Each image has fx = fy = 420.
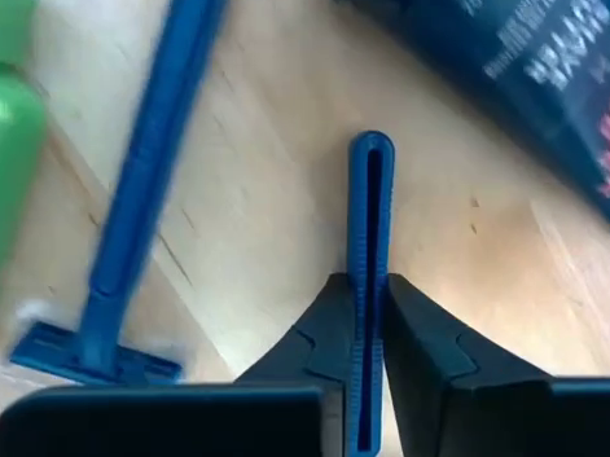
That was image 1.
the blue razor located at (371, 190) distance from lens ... 0.10 metres
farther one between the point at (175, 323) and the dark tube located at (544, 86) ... the point at (175, 323)
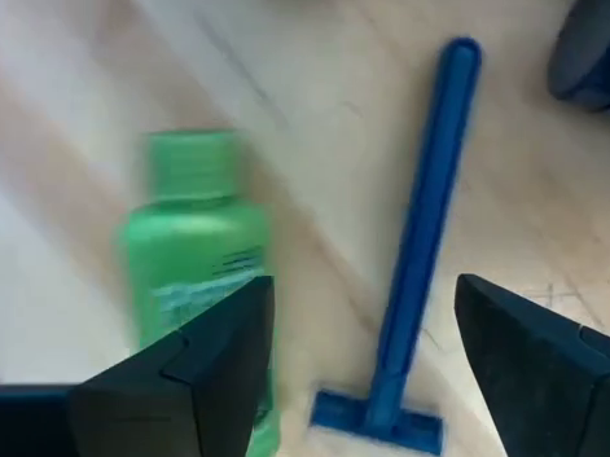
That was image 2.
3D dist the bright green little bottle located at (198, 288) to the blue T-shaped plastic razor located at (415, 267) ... 0.05 metres
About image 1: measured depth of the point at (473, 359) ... 0.06 metres
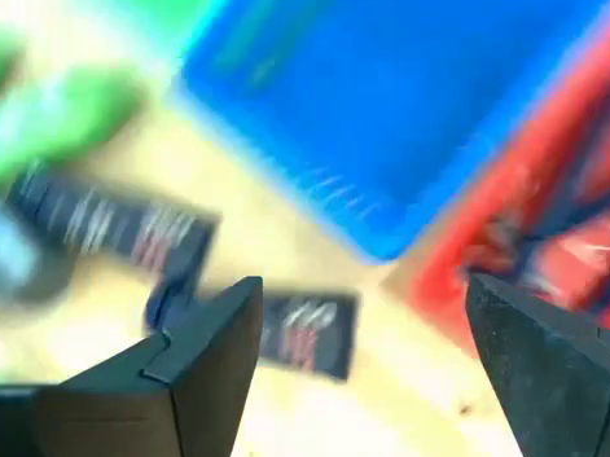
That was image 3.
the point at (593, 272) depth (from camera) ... 0.18 metres
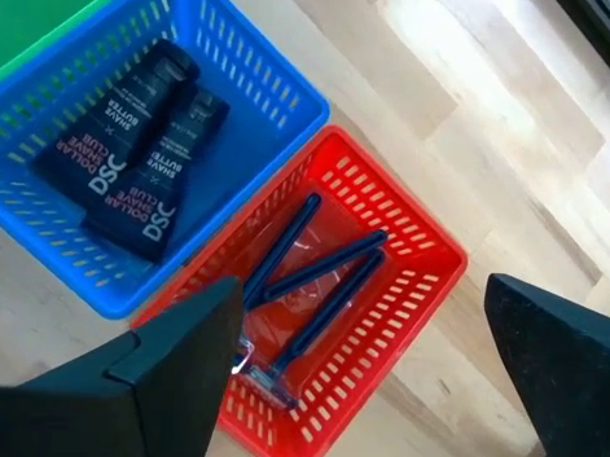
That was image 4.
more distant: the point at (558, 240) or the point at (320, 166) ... the point at (558, 240)
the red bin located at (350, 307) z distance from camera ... 0.28 metres
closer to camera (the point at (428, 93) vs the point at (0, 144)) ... the point at (0, 144)
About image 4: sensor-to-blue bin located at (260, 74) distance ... 0.24 metres
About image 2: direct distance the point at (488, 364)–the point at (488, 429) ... 0.05 metres
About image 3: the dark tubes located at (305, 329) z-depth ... 0.22 metres
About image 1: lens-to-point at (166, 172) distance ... 0.10 metres
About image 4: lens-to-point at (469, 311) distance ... 0.30 metres
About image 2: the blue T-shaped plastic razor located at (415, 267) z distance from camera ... 0.11 metres
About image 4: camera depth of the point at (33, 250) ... 0.20 metres
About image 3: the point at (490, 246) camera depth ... 0.19 metres
